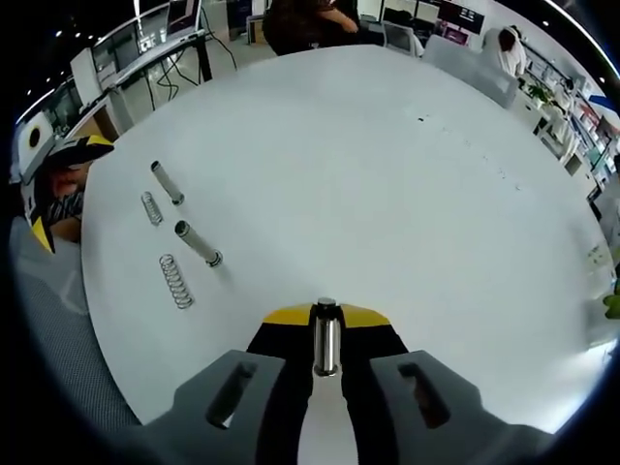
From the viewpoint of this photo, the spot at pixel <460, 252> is 18 centimetres away.
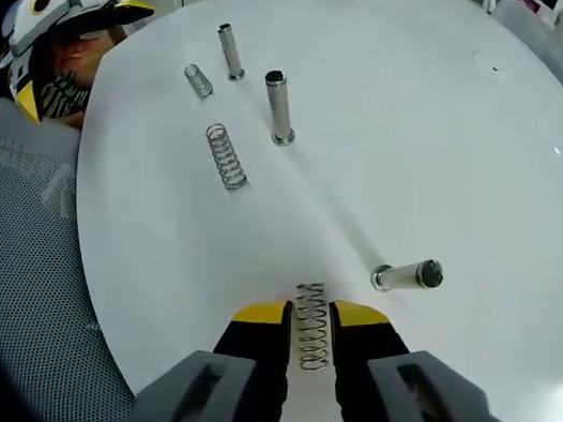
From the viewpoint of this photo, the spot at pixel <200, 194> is 15 centimetres away.
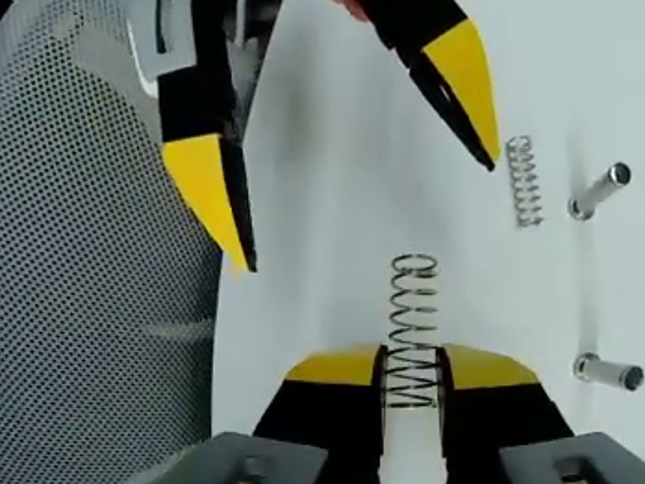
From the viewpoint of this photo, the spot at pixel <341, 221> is 23 centimetres away.
